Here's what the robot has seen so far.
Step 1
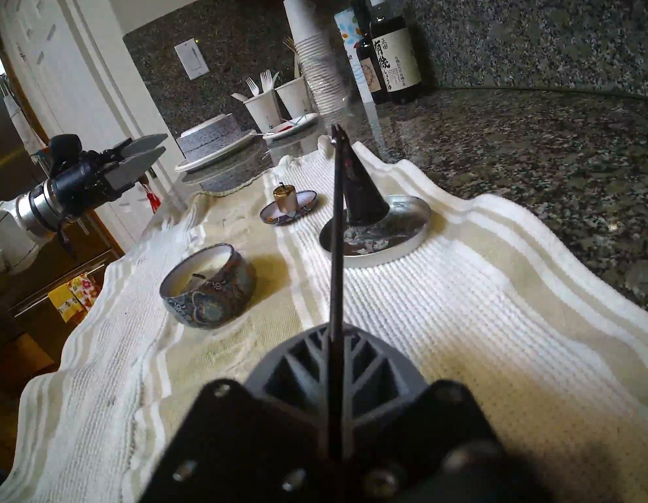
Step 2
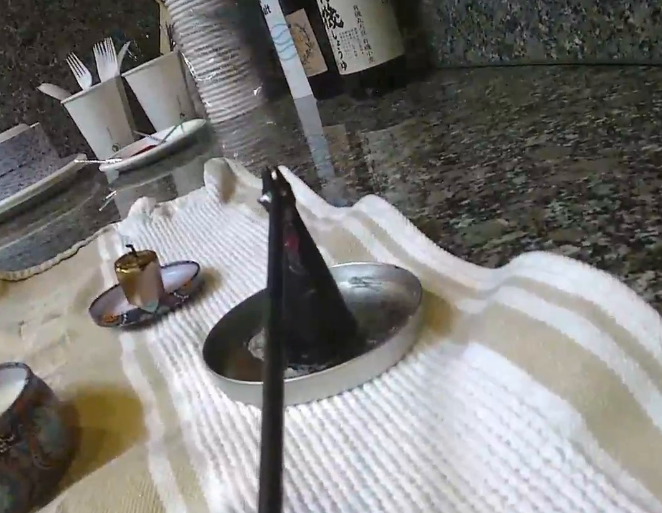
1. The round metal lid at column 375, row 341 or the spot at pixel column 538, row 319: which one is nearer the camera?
the spot at pixel column 538, row 319
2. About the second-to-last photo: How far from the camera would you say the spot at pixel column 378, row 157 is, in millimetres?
386 millimetres
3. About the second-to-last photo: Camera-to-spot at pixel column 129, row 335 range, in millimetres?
244 millimetres
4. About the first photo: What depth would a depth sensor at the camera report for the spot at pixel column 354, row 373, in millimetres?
93 millimetres
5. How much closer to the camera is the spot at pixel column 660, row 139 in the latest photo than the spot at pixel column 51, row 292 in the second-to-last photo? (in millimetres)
1420 millimetres
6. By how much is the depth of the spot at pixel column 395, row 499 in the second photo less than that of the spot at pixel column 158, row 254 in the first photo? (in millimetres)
241 millimetres
